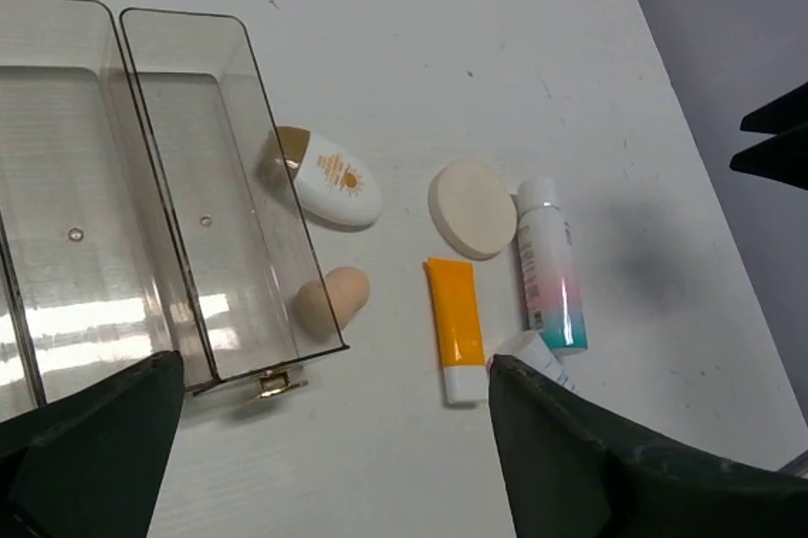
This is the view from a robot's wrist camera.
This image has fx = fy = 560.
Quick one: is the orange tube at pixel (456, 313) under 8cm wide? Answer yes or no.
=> yes
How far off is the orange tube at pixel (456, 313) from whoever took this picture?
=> Somewhere near 43.6cm.
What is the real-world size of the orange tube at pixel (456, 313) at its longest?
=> Around 11.4cm long.
